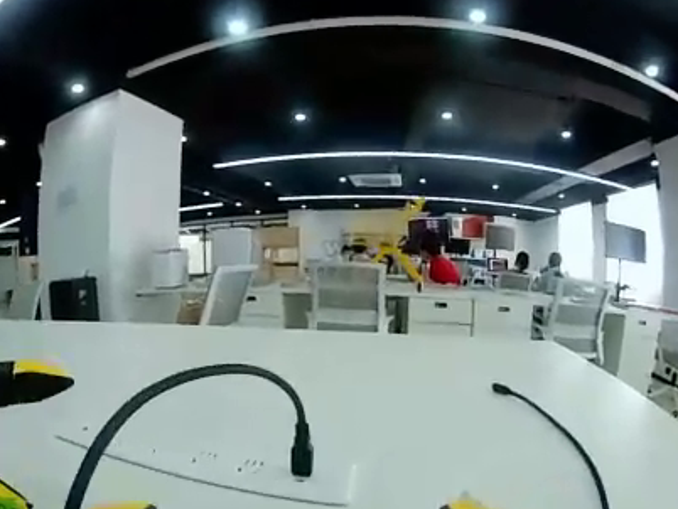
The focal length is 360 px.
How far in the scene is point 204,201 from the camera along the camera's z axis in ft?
18.32

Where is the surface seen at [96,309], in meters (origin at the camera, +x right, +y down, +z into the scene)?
(-1.853, 0.339, 2.272)

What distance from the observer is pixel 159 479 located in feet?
0.69

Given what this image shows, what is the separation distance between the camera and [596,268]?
16.727 feet

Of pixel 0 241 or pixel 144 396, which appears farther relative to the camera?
pixel 0 241

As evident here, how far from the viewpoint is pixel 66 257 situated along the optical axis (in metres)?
2.43

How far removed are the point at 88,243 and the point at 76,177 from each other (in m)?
0.63

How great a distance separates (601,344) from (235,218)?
5378 mm

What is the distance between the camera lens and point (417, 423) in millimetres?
340

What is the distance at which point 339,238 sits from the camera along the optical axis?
5.85m

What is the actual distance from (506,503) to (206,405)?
33.2 cm

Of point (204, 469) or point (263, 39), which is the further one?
point (263, 39)

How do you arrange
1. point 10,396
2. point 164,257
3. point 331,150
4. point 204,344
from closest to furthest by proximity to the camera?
1. point 10,396
2. point 204,344
3. point 164,257
4. point 331,150

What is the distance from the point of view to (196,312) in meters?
1.47

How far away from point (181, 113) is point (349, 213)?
3.02 m

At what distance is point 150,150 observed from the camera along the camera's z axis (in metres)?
2.91

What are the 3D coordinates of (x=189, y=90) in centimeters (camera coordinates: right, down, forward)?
(-151.2, -188.1, 336.3)

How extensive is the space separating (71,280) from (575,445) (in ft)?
9.18

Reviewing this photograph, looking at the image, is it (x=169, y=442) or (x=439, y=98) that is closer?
(x=169, y=442)

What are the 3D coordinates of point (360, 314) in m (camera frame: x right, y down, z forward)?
(0.133, 0.371, 2.205)

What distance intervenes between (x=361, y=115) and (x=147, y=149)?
2.57 metres

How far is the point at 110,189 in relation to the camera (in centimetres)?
239.1

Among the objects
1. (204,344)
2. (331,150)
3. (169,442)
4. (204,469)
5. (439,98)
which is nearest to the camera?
(204,469)
